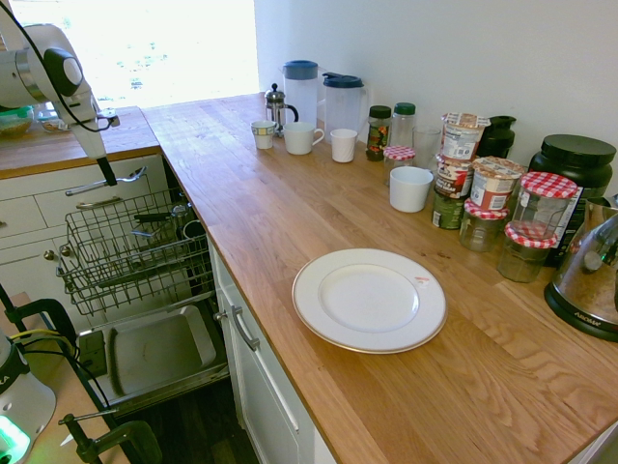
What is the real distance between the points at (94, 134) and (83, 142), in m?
0.027
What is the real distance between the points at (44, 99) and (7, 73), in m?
0.064
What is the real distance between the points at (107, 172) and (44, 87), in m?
0.256
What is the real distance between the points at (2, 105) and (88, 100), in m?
0.154
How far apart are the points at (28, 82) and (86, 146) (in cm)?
15.0
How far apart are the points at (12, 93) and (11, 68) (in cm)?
4.3
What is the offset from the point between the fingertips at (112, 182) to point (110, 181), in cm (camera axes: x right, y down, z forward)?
0.2, -0.1, -1.3
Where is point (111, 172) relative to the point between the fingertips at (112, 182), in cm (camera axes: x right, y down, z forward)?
1.1, -2.1, -2.4
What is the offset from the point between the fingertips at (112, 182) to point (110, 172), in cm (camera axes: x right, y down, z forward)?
0.9, -2.0, -2.6
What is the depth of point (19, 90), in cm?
67.6
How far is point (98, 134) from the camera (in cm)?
79.0
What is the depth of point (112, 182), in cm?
92.8
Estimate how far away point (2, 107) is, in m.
0.697
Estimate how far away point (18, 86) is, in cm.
67.2
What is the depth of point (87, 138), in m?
0.783
